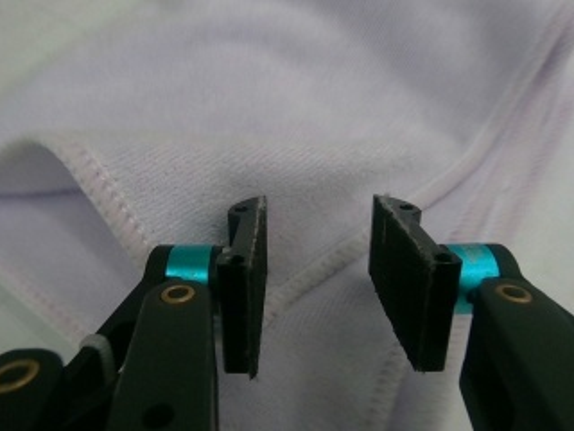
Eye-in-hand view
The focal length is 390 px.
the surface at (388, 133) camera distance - 17.0 cm
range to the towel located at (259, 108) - 17.8 cm
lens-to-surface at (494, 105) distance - 17.5 cm
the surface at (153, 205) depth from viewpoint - 10.6 cm
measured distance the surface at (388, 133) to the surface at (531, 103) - 7.0 cm
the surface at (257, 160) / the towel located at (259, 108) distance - 5.8 cm
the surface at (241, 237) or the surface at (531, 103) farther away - the surface at (531, 103)
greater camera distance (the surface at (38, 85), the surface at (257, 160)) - the surface at (38, 85)
